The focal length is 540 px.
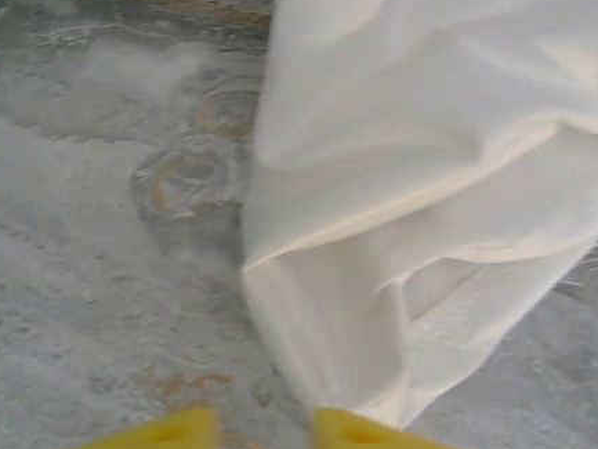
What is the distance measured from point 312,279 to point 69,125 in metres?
0.085

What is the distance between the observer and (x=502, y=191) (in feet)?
0.520

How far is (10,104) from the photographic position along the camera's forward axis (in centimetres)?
15.4

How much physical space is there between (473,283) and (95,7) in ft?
0.455

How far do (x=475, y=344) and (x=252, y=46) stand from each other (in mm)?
110

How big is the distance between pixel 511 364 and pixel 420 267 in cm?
4.1

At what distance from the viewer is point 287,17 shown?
0.147 m

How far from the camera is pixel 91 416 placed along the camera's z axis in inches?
5.96

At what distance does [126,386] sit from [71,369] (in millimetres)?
17

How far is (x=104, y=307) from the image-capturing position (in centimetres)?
15.3

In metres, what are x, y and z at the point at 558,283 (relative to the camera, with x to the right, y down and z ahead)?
(0.076, 0.018, 0.166)

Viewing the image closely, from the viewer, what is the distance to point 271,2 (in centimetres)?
16.3

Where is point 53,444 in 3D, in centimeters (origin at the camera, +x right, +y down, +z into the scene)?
(-7.1, 6.4, 15.0)

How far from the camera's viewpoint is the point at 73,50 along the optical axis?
0.156 m

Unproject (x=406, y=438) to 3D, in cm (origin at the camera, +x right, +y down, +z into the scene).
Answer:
(1.5, 3.1, 7.9)

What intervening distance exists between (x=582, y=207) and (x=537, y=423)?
64 millimetres

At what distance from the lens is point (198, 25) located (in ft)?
0.526

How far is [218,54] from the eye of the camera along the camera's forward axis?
16.0 cm
